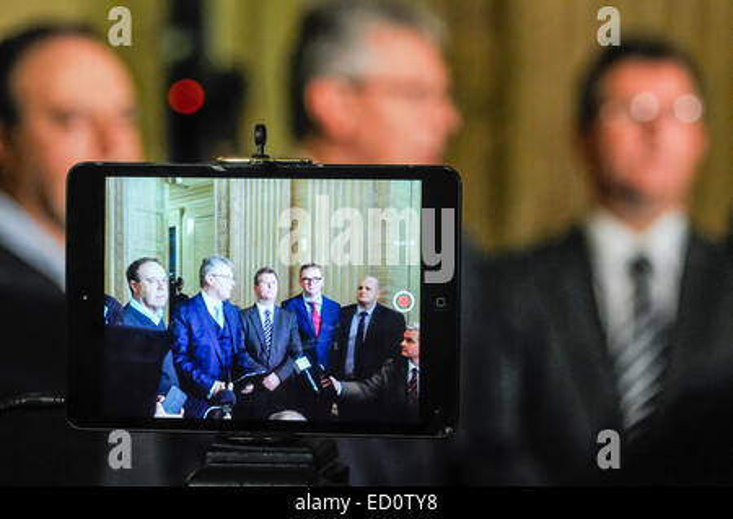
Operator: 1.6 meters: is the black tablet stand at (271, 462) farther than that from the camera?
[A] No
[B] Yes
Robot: [A]
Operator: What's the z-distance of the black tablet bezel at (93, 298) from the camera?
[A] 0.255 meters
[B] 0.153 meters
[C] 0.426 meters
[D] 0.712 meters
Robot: [D]
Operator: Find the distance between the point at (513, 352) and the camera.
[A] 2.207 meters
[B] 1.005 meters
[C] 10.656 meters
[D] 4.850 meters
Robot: [B]
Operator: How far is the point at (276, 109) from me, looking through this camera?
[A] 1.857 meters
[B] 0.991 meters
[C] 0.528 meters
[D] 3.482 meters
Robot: [B]
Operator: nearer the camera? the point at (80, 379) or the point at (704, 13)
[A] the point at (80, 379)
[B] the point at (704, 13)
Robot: [A]
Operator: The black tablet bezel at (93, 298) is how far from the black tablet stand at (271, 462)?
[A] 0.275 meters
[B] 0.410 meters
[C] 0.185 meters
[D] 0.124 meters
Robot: [D]
